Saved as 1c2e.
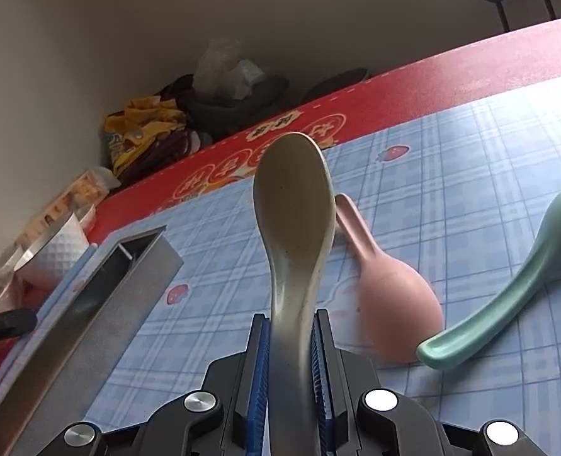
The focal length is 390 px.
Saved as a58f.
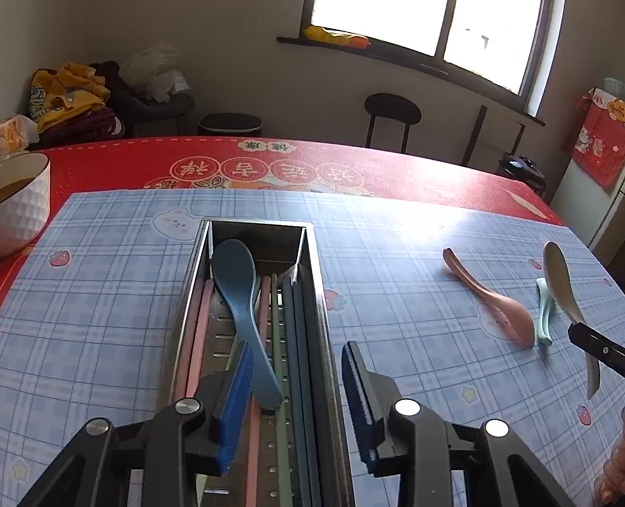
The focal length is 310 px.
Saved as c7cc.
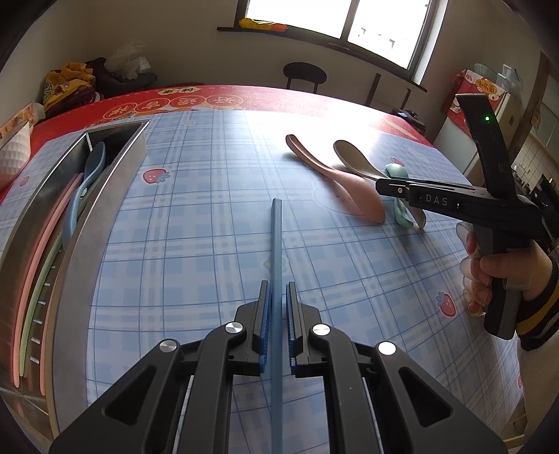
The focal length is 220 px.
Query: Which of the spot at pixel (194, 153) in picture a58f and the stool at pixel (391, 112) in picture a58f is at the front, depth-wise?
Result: spot at pixel (194, 153) in picture a58f
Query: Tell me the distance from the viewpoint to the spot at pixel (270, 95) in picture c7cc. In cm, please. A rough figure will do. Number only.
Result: 41
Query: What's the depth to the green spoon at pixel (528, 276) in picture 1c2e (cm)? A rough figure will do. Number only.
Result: 15
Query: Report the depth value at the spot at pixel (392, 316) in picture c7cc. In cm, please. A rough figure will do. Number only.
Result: 13
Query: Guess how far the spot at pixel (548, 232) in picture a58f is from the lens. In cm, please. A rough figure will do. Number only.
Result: 49
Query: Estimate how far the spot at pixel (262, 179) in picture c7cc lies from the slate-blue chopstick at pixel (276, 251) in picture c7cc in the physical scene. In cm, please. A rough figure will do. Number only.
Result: 9
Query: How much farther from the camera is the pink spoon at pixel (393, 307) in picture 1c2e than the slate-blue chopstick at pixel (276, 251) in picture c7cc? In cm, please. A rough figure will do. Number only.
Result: 2
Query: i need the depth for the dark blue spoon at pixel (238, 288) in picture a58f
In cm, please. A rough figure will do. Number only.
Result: 23
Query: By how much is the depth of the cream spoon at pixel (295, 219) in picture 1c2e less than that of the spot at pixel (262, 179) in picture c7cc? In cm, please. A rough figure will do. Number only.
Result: 6
